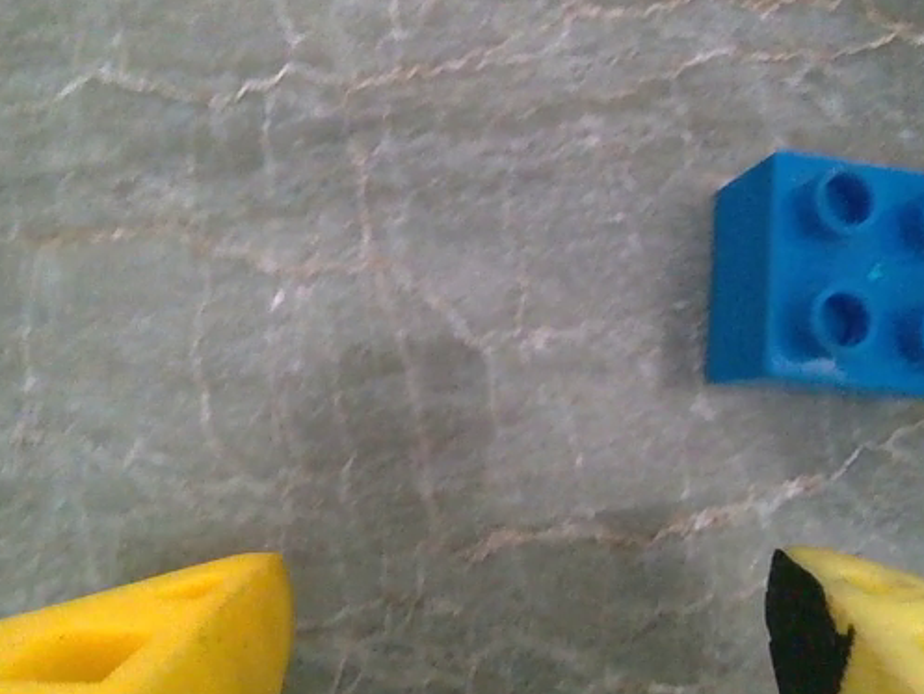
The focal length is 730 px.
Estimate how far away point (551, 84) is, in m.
0.116
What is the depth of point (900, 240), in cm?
10.2
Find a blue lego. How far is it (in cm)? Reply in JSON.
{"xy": [844, 261], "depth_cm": 10.0}
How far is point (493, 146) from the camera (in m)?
0.113
